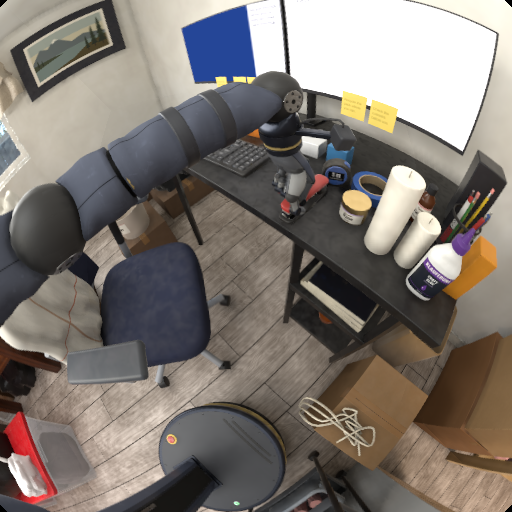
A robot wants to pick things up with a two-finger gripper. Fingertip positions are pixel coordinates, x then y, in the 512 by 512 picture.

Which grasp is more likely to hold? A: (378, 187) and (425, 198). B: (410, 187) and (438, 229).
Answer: A

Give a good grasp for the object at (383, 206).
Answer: [[381, 180], [424, 204]]

